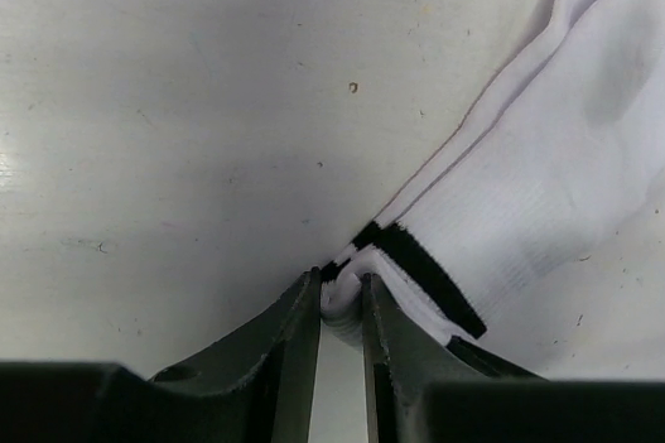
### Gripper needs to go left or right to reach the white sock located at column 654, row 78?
Right

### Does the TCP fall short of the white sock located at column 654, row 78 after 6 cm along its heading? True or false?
True

